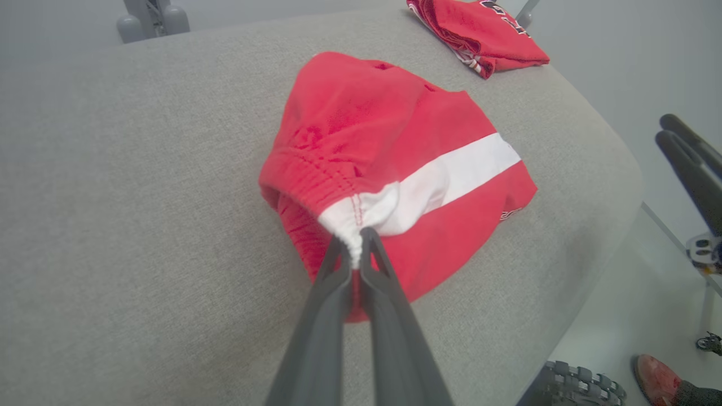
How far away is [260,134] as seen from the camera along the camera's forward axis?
9.51 inches

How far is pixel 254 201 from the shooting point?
21.2 centimetres

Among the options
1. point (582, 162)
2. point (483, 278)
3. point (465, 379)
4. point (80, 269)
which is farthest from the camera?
point (582, 162)

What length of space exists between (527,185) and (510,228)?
4.6 centimetres

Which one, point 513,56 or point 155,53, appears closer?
point 155,53

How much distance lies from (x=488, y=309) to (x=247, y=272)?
7.90 inches

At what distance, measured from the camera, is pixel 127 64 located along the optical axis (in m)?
0.25

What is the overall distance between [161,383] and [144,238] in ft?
0.30

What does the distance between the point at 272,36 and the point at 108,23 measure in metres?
0.35

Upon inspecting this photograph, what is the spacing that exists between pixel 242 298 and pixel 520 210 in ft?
0.91

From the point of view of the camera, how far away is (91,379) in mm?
144

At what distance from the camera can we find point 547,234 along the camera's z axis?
0.29m

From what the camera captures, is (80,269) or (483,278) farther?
(483,278)

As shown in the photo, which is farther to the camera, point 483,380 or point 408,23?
point 408,23

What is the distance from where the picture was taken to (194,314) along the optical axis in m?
0.17

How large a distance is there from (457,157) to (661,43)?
2.894ft

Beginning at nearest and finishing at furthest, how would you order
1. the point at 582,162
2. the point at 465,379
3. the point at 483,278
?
the point at 465,379
the point at 483,278
the point at 582,162

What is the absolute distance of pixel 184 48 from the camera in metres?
0.28

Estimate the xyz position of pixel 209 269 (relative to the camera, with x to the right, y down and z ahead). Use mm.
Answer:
(-101, 37, 184)

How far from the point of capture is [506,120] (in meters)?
0.35

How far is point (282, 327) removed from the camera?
7.18 inches

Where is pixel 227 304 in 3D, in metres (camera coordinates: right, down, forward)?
(-0.087, 0.059, 0.178)

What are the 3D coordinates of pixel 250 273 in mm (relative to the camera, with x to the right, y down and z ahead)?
(-76, 41, 190)
